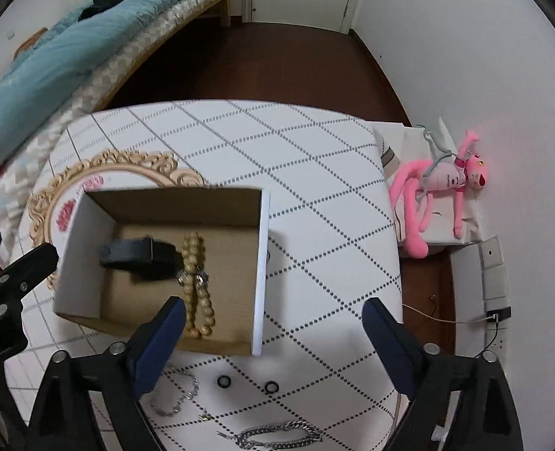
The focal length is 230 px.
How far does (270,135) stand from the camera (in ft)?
0.958

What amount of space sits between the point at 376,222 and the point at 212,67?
130.3cm

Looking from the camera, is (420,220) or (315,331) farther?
(420,220)

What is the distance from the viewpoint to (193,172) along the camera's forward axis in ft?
0.853

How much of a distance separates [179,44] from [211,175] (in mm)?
1715

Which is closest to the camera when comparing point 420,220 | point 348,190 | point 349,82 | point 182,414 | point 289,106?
point 182,414

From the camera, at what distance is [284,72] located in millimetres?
1088

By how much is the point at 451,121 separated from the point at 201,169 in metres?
0.857

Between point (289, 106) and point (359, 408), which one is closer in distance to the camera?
point (359, 408)

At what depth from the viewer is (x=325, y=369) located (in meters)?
0.188

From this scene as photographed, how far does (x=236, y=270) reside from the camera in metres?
0.218

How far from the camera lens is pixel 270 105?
0.318 m

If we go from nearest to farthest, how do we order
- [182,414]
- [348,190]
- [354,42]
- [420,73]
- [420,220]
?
[182,414]
[348,190]
[420,220]
[420,73]
[354,42]

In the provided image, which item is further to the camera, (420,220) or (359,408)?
(420,220)

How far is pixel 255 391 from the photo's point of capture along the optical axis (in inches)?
6.90

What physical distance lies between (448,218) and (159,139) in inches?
29.21

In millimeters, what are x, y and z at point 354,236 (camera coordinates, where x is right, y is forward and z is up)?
(84, 244, -12)

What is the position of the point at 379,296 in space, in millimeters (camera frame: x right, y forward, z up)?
(107, 219, -73)

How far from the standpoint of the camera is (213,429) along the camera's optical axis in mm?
154

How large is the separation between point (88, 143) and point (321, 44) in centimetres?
171.5

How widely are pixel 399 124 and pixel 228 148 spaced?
650 mm

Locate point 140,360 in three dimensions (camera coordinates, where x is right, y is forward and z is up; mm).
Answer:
(-47, 60, -46)

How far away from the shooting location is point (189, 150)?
0.273 m
